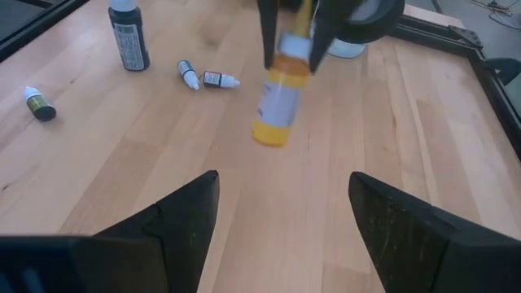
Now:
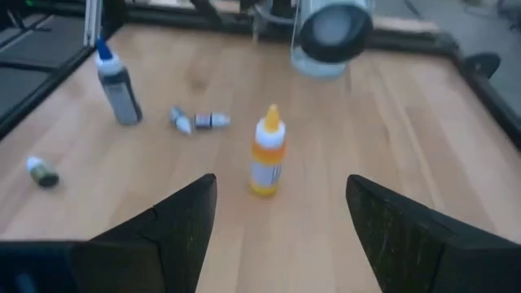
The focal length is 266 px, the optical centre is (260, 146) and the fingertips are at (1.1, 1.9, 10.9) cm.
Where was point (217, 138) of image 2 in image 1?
[225, 100]
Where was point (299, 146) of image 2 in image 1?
[307, 125]
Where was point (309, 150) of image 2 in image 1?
[316, 129]
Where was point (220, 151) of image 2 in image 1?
[225, 114]
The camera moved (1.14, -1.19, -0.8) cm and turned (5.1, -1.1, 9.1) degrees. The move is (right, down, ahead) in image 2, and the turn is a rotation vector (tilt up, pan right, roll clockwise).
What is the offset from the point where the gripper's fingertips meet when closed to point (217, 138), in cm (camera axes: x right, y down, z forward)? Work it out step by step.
Same point in image 1: (225, 100)
Lens distortion: small
With the camera's turn undone = (225, 100) rotated by (-5.1, 1.1, -9.1) degrees = (226, 130)
Parallax in x = 226 - 217 = 9 px, too small to triangulate
Estimated depth: about 36.8 cm
Right of the camera = (x - centre x) * depth / focal length = (217 - 260) * 36.8 / 266 = -5.9 cm
Down from the camera = (y - centre y) * depth / focal length = (138 - 146) * 36.8 / 266 = -1.1 cm
Offset = (right, down, depth) - fingertips = (-5.9, -1.1, 36.8) - (1.1, 1.9, 10.9) = (-7.0, -3.0, 25.9) cm
Between the fingers? no
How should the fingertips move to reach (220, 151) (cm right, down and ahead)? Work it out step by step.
Same point in image 1: (225, 114)
Lens distortion: small
With the camera's turn undone = (225, 114) rotated by (-5.1, 1.1, -9.1) degrees = (228, 143)
Parallax in x = 228 - 220 = 8 px, too small to triangulate
Estimated depth: about 35.1 cm
Right of the camera = (x - centre x) * depth / focal length = (220 - 260) * 35.1 / 266 = -5.3 cm
Down from the camera = (y - centre y) * depth / focal length = (151 - 146) * 35.1 / 266 = 0.7 cm
Offset = (right, down, depth) - fingertips = (-5.3, 0.7, 35.1) - (1.1, 1.9, 10.9) = (-6.4, -1.2, 24.2) cm
Between the fingers? no
